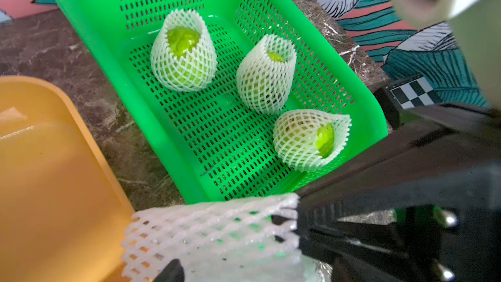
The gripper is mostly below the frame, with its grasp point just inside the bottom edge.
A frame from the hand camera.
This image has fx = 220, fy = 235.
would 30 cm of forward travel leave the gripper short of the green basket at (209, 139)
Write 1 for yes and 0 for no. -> 0
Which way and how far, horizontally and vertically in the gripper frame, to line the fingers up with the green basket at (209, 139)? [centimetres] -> Shift 6.4 cm left and 3.7 cm down.
